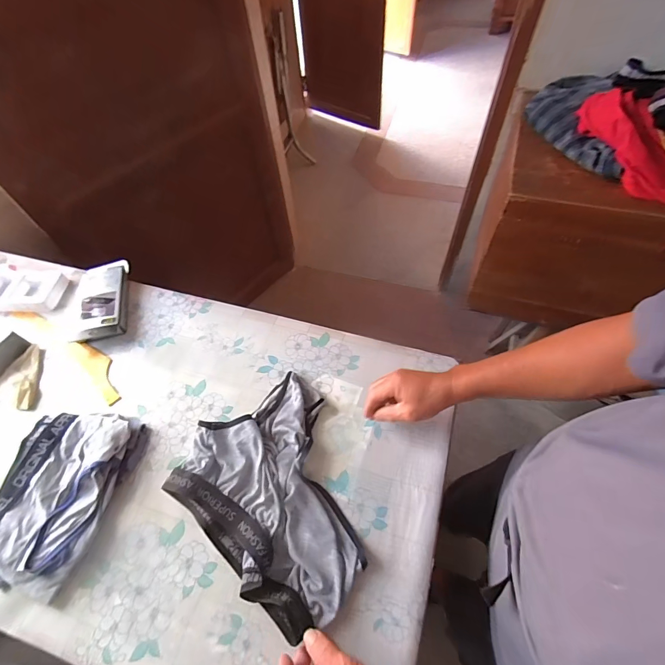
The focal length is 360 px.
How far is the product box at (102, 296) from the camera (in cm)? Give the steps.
Edges: (99, 266), (99, 339)
Physical size ~ 16.0 cm
Apparent size = 339 - 266 = 73 px
Depth = focal length * physical size / apparent size = 360 * 16.0 / 73 = 78.9 cm
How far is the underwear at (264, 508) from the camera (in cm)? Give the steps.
Edges: (200, 420), (339, 612)
Physical size ~ 36.5 cm
Apparent size = sqrt((339 - 200)**2 + (612 - 420)**2) = 237 px
Depth = focal length * physical size / apparent size = 360 * 36.5 / 237 = 55.4 cm
